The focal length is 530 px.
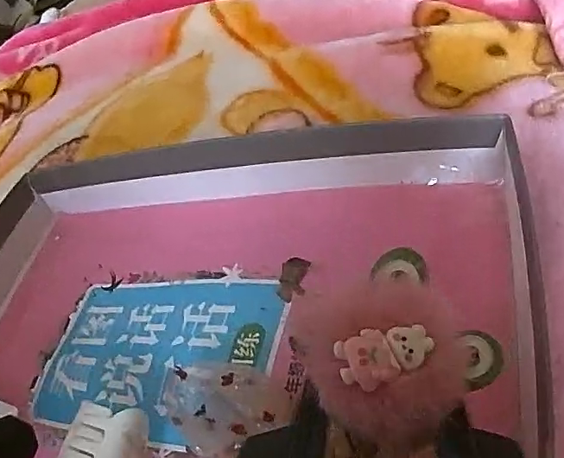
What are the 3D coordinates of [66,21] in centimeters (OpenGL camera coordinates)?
(-30.8, 28.5, -65.5)

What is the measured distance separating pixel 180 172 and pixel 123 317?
0.089 meters

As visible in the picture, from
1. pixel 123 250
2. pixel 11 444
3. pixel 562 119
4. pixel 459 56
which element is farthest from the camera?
pixel 459 56

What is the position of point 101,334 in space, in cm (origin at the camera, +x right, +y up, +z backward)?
(-9.1, -5.0, -24.8)

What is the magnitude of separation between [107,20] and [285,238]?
0.483m

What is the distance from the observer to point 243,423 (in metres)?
0.164

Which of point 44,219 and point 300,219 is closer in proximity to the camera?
point 300,219

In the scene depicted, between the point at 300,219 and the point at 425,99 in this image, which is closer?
the point at 300,219

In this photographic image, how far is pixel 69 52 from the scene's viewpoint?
551 millimetres

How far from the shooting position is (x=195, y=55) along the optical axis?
0.470m

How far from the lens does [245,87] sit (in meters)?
0.391

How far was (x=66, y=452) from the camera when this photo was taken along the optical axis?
163mm

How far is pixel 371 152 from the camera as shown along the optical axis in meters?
0.257

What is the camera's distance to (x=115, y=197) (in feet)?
1.056

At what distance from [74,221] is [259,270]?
0.156 meters

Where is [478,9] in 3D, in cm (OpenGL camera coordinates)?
(14.1, 16.8, -35.4)

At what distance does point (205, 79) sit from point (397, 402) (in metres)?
0.376

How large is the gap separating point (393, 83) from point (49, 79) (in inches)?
15.79

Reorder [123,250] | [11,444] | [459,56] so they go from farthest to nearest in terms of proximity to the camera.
[459,56] > [123,250] > [11,444]

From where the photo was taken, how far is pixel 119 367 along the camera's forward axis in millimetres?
228

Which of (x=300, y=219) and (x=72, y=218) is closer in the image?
(x=300, y=219)

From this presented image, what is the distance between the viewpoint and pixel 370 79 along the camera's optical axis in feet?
1.115
